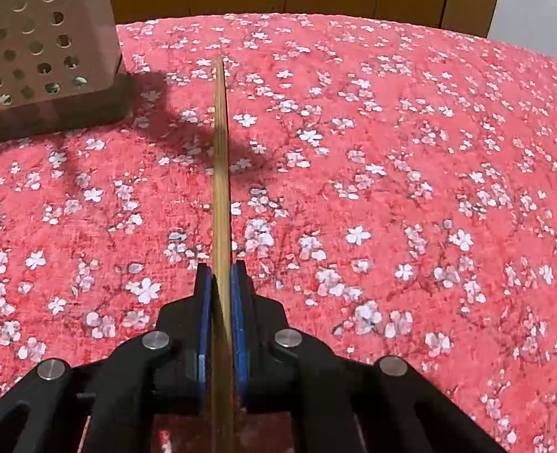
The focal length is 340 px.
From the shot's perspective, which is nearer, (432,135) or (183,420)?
(183,420)

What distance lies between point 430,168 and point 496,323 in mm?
91

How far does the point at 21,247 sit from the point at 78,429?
0.113 m

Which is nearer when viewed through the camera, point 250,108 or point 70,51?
point 70,51

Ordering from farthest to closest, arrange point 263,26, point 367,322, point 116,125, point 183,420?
point 263,26, point 116,125, point 367,322, point 183,420

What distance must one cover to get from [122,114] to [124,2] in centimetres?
119.6

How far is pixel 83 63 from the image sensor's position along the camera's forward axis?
0.474 feet

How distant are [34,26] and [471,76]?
0.329 m

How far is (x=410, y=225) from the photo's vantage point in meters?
0.153

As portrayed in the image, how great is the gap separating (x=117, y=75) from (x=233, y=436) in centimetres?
19.8

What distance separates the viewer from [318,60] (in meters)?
0.233

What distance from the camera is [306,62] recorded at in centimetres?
23.0

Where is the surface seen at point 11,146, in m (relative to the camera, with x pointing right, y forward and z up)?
(-0.170, 0.164, 0.048)

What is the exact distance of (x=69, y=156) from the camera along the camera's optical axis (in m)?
0.162

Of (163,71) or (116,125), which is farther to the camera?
(163,71)

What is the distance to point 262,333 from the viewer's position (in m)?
0.083

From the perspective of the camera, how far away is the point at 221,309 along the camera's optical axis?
11.3cm

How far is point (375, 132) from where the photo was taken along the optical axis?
7.45 inches

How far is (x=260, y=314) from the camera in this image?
0.297 feet

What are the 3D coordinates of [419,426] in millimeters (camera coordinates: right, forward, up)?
(29, 54, -39)

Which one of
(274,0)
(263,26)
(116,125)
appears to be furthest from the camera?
(274,0)

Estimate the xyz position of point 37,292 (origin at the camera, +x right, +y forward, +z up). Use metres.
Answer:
(-0.101, 0.117, -0.032)

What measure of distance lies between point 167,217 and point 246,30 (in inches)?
7.75
